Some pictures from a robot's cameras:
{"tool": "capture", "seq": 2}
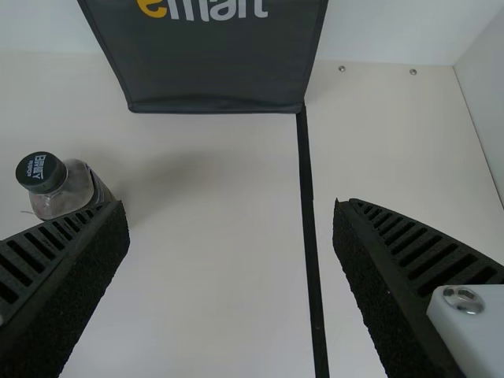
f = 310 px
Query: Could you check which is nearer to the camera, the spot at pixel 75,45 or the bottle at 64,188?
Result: the bottle at 64,188
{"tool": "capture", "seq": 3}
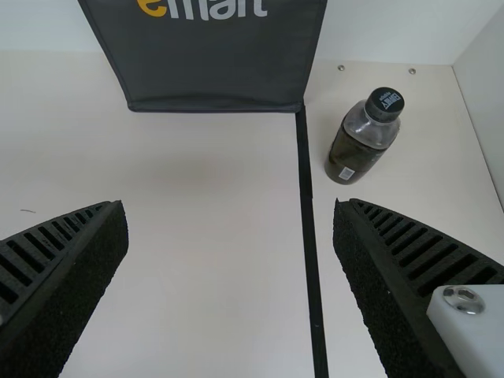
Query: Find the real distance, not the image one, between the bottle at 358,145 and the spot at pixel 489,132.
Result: 30.0 cm
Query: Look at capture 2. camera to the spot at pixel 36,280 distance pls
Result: 7.2 cm
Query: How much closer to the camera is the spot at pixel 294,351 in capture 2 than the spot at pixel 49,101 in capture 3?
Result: 14.3 cm
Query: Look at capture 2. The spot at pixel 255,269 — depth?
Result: 42.3 cm
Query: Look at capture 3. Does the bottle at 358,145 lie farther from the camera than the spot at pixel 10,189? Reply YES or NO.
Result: NO
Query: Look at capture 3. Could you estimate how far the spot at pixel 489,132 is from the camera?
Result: 51.5 cm
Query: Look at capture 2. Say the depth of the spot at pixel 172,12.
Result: 34.8 cm
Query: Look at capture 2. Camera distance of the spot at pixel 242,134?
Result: 51.5 cm
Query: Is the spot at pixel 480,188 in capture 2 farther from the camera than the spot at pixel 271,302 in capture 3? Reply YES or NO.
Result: YES
